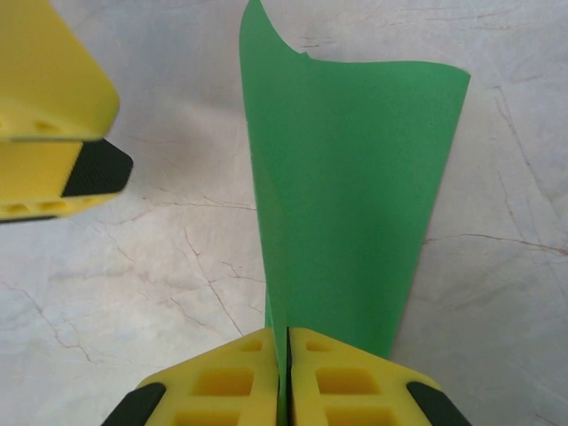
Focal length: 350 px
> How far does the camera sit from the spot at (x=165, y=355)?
roughly 5.8 inches
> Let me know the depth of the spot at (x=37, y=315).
roughly 7.6 inches
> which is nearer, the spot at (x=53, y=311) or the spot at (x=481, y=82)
the spot at (x=481, y=82)
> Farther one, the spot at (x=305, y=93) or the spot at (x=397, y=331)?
the spot at (x=305, y=93)
